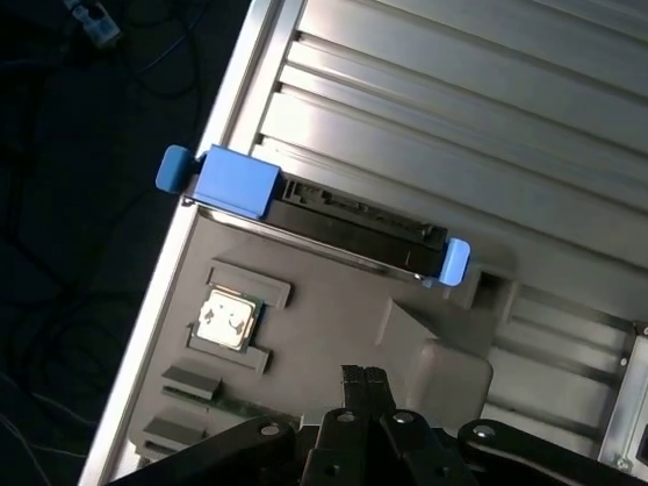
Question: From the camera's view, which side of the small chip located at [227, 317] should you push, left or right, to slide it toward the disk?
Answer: left

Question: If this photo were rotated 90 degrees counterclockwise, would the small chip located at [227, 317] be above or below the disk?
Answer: below

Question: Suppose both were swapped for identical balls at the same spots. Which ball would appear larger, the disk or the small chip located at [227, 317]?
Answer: the disk

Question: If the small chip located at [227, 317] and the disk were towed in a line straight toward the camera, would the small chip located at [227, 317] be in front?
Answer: no

